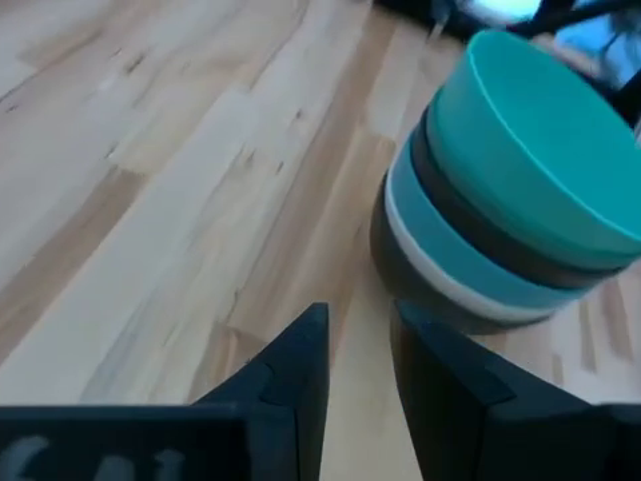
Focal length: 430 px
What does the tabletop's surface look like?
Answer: It has wood grain in light and darker brown strips, with a few small dark marks.
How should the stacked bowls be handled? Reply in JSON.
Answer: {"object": "stacked bowls", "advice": "Grip gently by the rim, lift slowly and keep the stack level so the nested bowls don't slip apart."}
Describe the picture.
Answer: A gripper's dark jaws reach over a wooden surface toward a tilted-looking stack of nested bowls in teal, blue, white and dark colours.
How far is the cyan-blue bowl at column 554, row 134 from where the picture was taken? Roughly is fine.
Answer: About 30 cm.
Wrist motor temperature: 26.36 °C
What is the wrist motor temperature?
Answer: 26.36 °C
